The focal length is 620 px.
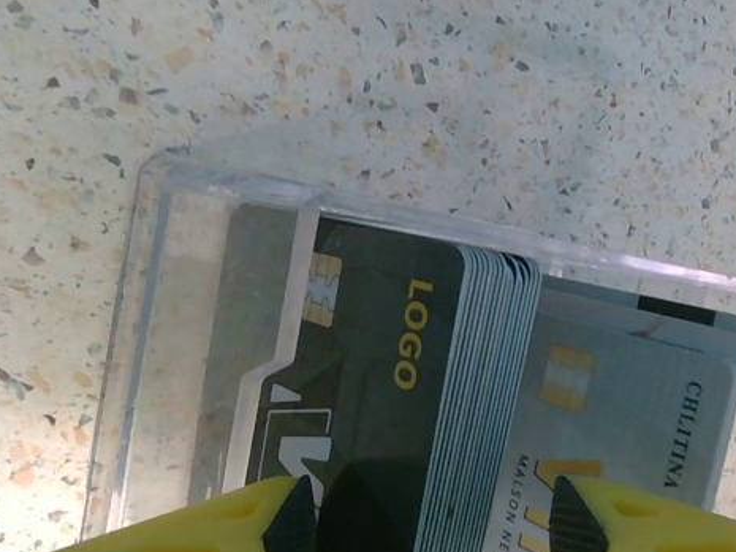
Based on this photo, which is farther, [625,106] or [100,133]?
[625,106]

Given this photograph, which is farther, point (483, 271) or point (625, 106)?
point (625, 106)

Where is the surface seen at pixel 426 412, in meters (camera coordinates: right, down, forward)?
(0.008, 0.019, 0.086)

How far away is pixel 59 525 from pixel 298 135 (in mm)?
88

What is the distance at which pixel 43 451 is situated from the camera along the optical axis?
0.12 metres

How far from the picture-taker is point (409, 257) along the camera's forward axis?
3.52 inches

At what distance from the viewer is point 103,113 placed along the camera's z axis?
0.11 metres

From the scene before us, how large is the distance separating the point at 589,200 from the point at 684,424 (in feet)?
0.27

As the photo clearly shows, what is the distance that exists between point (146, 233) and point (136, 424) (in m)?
0.04

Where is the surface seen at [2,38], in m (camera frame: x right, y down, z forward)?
(-0.060, -0.039, 0.107)

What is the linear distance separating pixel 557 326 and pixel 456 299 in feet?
0.09

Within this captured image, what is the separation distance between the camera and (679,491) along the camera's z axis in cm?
9.2

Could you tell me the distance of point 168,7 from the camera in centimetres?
11.5

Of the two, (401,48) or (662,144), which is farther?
(662,144)

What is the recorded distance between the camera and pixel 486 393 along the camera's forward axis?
0.09 metres

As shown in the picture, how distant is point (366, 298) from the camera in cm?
9.5

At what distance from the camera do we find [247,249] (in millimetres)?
127

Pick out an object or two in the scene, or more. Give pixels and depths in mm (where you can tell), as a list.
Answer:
- credit cards (393,367): 90 mm
- clear plastic box (170,302)
